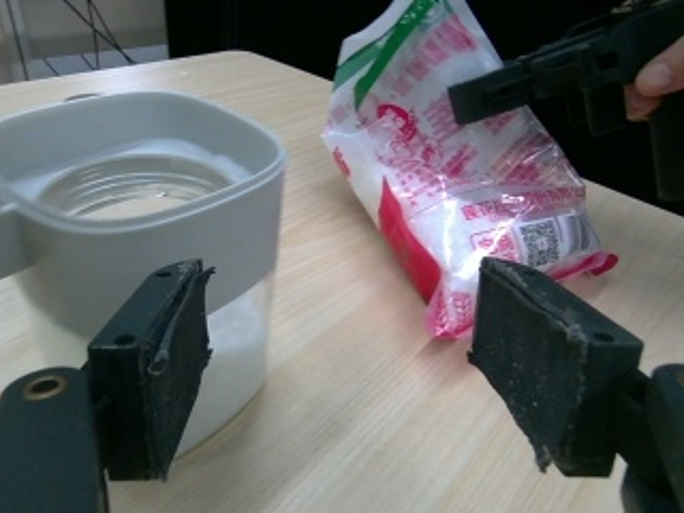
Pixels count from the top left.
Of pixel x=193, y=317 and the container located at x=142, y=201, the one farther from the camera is the container located at x=142, y=201.
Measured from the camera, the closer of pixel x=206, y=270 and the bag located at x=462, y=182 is pixel x=206, y=270.
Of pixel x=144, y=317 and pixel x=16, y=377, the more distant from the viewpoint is pixel x=16, y=377.
